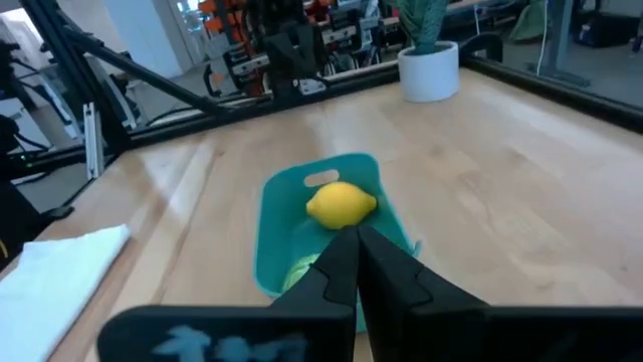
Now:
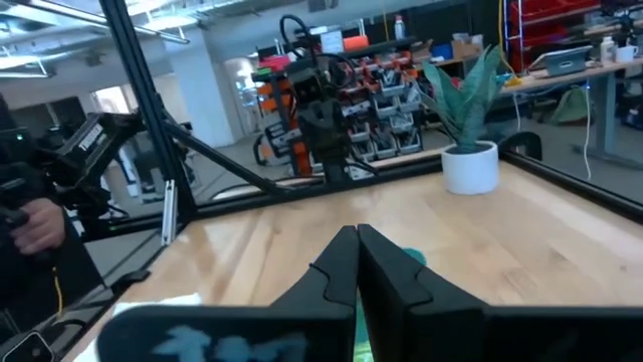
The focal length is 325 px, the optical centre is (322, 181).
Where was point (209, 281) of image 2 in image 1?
[141, 210]
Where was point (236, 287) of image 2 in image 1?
[172, 212]
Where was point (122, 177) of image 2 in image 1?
[55, 117]
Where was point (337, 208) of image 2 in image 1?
[286, 125]
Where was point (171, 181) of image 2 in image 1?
[89, 105]
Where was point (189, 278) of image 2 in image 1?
[118, 209]
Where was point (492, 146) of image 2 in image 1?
[453, 45]
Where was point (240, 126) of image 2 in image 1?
[187, 54]
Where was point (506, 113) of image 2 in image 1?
[465, 32]
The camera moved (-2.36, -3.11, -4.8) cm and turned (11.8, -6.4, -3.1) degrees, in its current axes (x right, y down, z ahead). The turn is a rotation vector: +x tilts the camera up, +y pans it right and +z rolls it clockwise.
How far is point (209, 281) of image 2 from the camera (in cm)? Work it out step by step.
In image 1: (141, 210)
Lens distortion: small
Corrected for the turn = (141, 210) rotated by (-11.8, 6.4, 3.1) degrees = (177, 267)
Shift in x = 177 - 209 = -32 px
Pixels from centre = 177 - 322 = -145 px
Depth = (focal length * move right - pixels from centre * move ahead) / shift = (325 * (-2.36) - (-145) * (-4.8)) / (-32) = (-767 - 696) / (-32) = -1463 / (-32) = 45.7 cm
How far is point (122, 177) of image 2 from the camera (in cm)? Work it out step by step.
In image 1: (55, 117)
Lens distortion: small
Corrected for the turn = (55, 117) rotated by (-11.8, 6.4, 3.1) degrees = (117, 175)
Shift in x = 117 - 122 = -5 px, too small to triangulate
Estimated depth: about 351.7 cm
